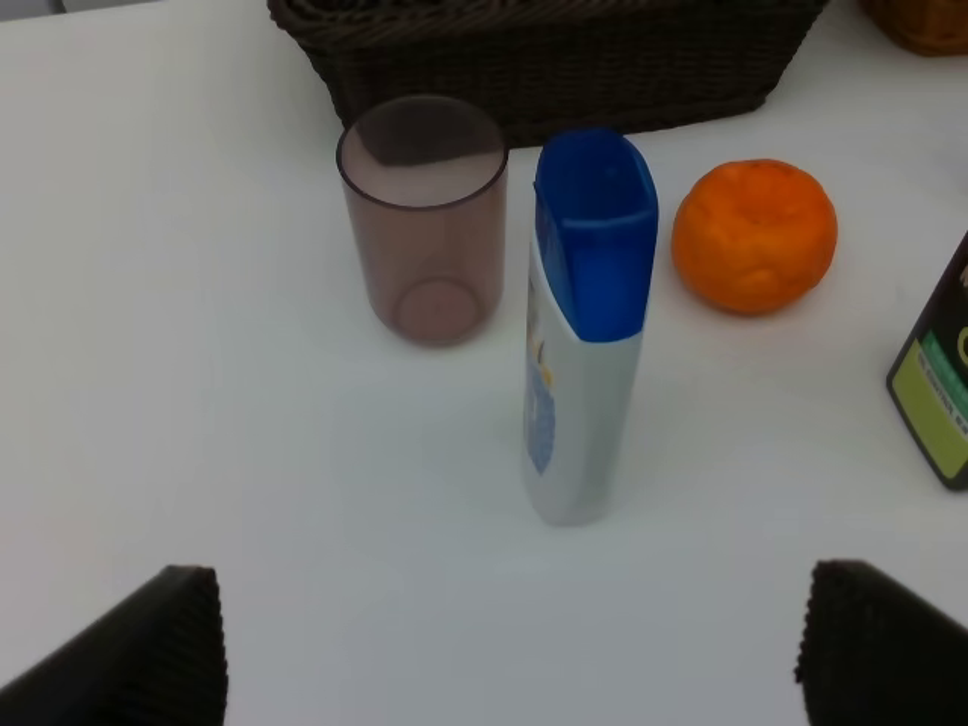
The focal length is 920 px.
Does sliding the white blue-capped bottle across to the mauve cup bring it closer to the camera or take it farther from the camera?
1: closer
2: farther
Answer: 2
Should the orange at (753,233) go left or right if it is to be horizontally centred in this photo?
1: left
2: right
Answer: 1
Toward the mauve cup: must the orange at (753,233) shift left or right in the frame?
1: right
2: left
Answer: 2
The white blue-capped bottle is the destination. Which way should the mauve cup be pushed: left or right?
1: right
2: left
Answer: 1
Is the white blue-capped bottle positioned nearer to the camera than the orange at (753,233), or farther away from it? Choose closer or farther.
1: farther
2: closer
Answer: 2
